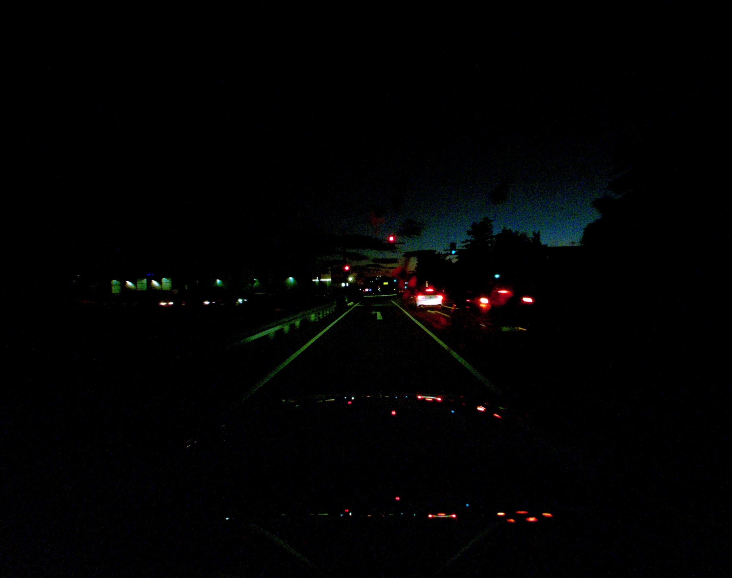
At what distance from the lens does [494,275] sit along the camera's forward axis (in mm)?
42552

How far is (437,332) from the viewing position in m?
9.08

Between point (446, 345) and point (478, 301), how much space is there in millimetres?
1749

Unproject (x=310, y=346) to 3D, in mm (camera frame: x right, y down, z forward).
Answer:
(-1578, 1528, 7176)

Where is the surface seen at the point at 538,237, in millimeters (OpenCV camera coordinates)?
(20364, -6024, 33289)

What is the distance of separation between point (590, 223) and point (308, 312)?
60.5m

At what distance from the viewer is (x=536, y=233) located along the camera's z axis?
33.3 metres

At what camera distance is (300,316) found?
30.9ft

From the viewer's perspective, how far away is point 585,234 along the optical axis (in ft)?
171

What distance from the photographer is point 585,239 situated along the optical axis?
51.9 m

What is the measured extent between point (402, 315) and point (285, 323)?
810 centimetres

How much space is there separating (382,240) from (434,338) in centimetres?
2018

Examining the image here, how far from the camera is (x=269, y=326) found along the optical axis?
678cm

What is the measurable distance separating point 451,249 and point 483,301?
79.0 ft

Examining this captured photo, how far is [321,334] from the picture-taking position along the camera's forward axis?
901cm

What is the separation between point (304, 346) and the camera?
7.17 metres

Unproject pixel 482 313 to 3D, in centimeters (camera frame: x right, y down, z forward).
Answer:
(303, 69, 749)
